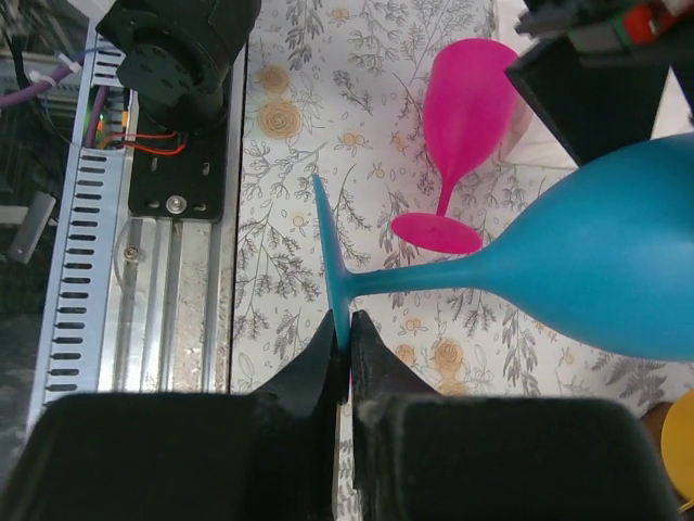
Q1. The point at 258,127 is less than 0.3 meters from camera, true? True or false?
A1. false

Q2. The point at 205,43 is less than 0.17 meters from camera, true? True or false?
A2. false

Q3. The point at 428,270 is less than 0.079 meters from camera, true? True or false?
A3. false

Q4. The point at 449,316 is less than 0.7 meters from camera, true? True or false?
A4. true

Q5. The point at 115,290 is less than 0.7 meters from camera, true? True or false?
A5. true

Q6. The point at 527,128 is less than 0.2 meters from camera, true? True or false?
A6. false

Q7. In this picture, how far from the camera is the point at 539,386? A rough figure will do.
A7. 0.38 meters

Q8. Taking depth into account, what's the distance between the point at 527,128 and the point at 428,270? A rough figure will do.
A8. 0.31 meters

